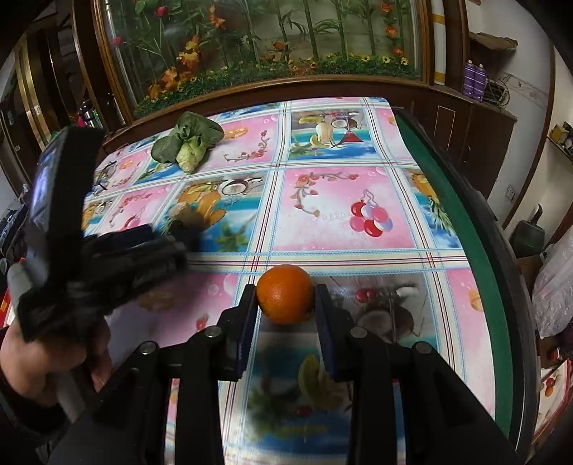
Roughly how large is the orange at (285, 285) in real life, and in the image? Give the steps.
Physical size ~ 3.2 cm
Edge pixels: (285, 264), (285, 324)
Apparent size = 324 - 264 = 60 px
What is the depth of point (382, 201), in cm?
19.4
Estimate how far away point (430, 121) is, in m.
0.829
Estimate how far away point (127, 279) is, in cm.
8.7
